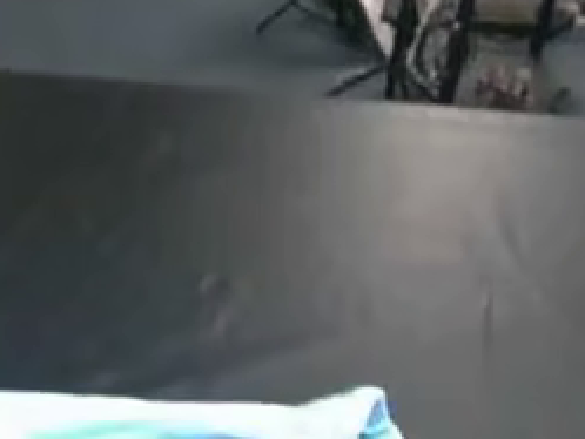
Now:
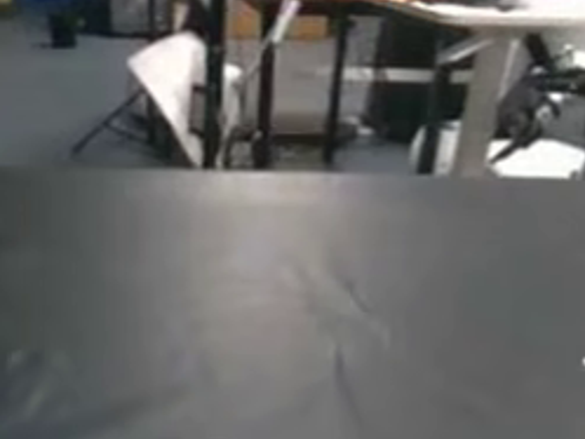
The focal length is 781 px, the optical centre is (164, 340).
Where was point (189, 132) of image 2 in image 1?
[381, 19]
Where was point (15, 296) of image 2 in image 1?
[205, 223]
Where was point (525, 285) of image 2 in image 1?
out of view
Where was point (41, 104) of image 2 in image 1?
out of view
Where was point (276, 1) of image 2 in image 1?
out of view
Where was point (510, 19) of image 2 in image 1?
out of view
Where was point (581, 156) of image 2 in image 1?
out of view
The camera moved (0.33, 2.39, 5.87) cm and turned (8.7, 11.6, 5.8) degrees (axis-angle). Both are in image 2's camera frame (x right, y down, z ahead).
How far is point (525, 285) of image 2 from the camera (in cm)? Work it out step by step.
Same point in image 1: out of view, so can't triangulate
Estimated depth: about 39.2 cm
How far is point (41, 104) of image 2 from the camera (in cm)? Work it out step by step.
Same point in image 1: out of view, so can't triangulate
Estimated depth: about 396.7 cm
